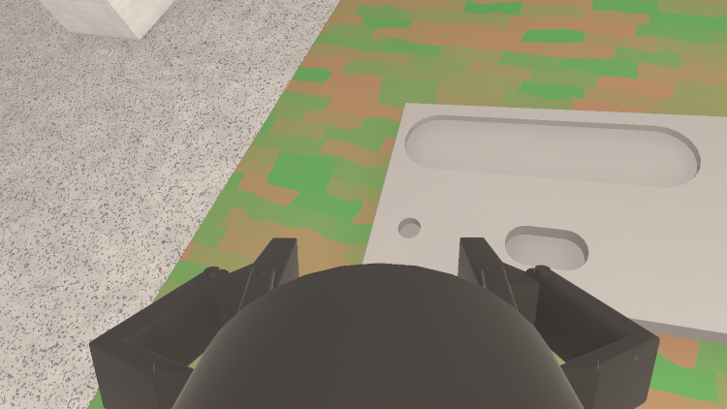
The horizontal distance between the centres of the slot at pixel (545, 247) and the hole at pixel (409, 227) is 6.0 cm.
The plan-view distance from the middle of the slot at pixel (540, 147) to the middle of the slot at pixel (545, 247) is 5.3 cm.
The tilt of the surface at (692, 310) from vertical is 90°.
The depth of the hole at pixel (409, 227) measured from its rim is 0.6 cm.
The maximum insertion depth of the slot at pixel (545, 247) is 0.9 cm.
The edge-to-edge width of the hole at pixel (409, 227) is 1.1 cm.
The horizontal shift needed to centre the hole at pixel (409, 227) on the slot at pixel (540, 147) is 7.6 cm.
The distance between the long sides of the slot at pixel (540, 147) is 3.5 cm.
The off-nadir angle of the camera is 33°.
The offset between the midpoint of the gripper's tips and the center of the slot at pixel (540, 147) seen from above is 9.8 cm.
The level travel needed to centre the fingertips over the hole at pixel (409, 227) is 2.8 cm.
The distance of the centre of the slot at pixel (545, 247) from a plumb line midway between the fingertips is 6.8 cm.
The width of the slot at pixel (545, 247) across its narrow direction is 1.8 cm.
